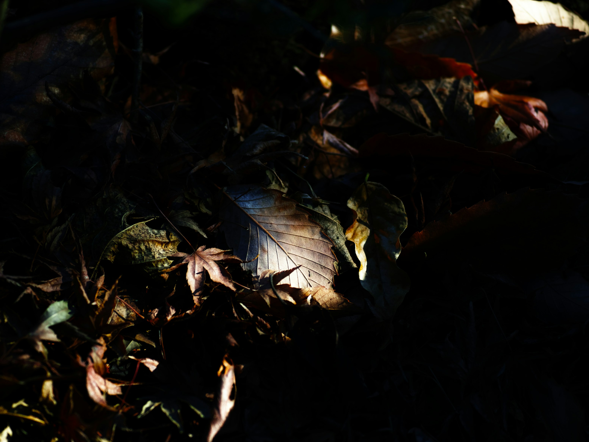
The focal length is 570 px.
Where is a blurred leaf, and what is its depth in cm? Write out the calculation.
Position in the image: (503, 228)
Edge pixels: (406, 243), (576, 218)
Size in the image = sqrt((576 - 406)^2 + (243 - 218)^2) = 172 px
Physical size: about 7.2 cm
Depth = focal length * physical size / size in the image = 570 * 7.2 / 172 = 23.9 cm
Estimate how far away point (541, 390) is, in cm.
22.4
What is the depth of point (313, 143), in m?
0.282
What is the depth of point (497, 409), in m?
0.219
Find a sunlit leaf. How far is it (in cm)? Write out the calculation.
Position in the image: (379, 246)
Edge pixels: (371, 182), (388, 319)
Size in the image = sqrt((388 - 371)^2 + (319 - 182)^2) = 138 px
Physical size: about 5.9 cm
Depth = focal length * physical size / size in the image = 570 * 5.9 / 138 = 24.4 cm
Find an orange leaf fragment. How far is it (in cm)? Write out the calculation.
Position in the image: (517, 112)
Edge pixels: (474, 91), (546, 130)
Size in the image = sqrt((546 - 474)^2 + (130 - 91)^2) = 82 px
Physical size: about 4.2 cm
Depth = focal length * physical size / size in the image = 570 * 4.2 / 82 = 29.2 cm
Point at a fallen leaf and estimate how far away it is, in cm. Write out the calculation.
Position in the image: (445, 151)
Edge pixels: (366, 141), (546, 175)
Size in the image = sqrt((546 - 366)^2 + (175 - 141)^2) = 183 px
Physical size: about 8.5 cm
Depth = focal length * physical size / size in the image = 570 * 8.5 / 183 = 26.5 cm
